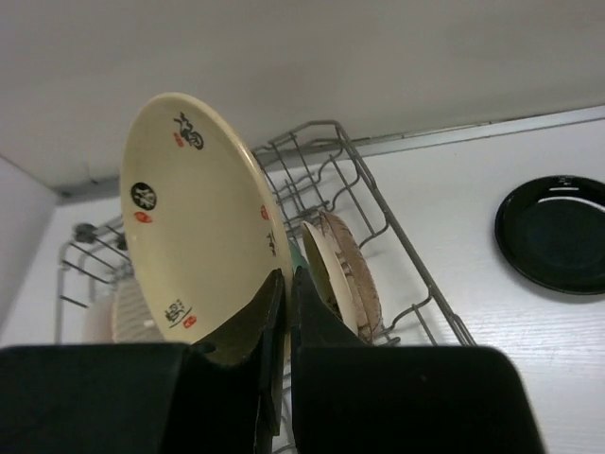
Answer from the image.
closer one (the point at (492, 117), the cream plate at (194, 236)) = The cream plate at (194, 236).
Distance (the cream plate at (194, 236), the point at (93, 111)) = 47.9 cm.
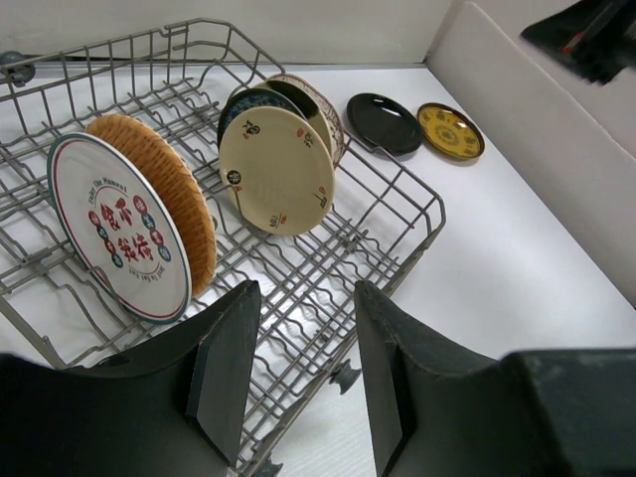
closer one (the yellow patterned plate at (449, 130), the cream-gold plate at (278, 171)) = The cream-gold plate.
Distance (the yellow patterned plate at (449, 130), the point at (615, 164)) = 29.1 cm.
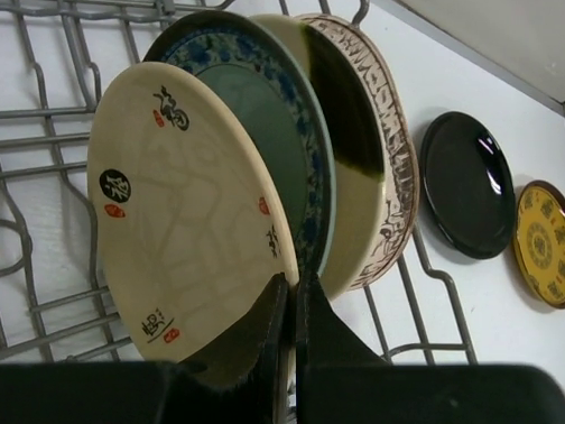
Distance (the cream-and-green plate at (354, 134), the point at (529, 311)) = 39.5 cm.
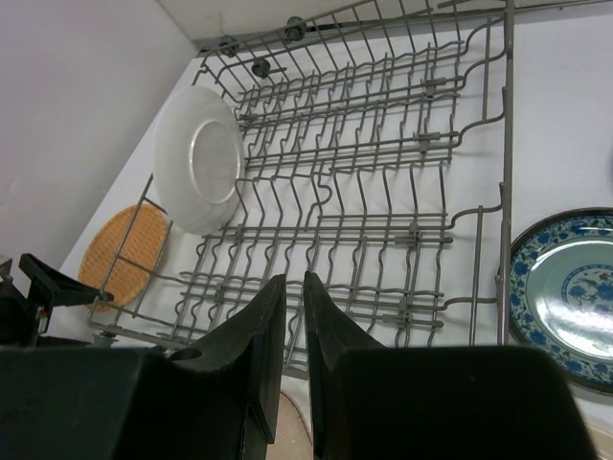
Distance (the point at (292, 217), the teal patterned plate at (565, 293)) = 29.7 cm.
